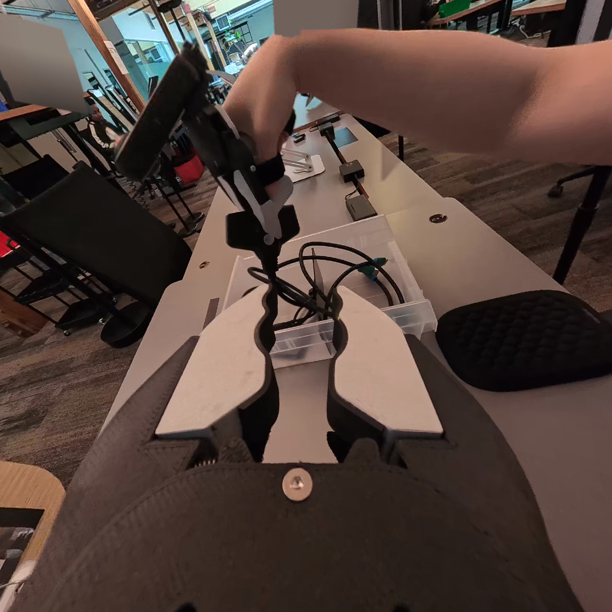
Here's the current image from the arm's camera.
real distance pixel x=541, y=465 to pixel x=298, y=131 = 69.5 inches.
lens-to-pixel x=109, y=318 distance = 80.3 inches.
pixel x=541, y=465 or pixel x=385, y=417 nearer camera = Pixel x=385, y=417.
